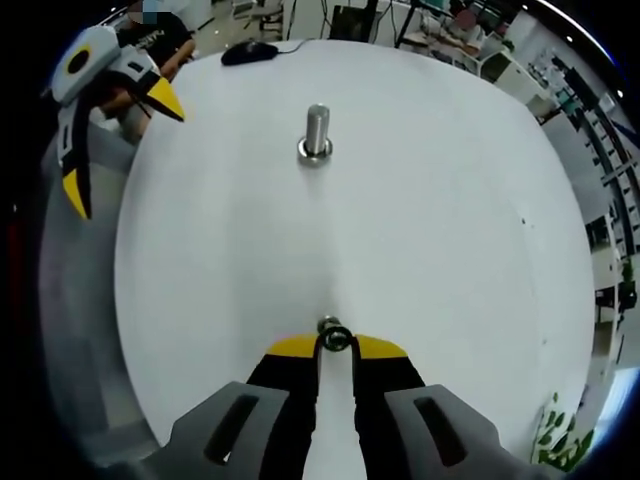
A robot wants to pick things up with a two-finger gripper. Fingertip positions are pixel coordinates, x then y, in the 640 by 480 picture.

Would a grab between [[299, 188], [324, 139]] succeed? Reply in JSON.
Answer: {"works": false, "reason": "finger_hits_object"}

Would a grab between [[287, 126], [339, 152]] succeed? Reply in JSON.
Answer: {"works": true}

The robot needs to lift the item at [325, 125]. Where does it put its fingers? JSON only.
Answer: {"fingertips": [[293, 150], [338, 121]]}

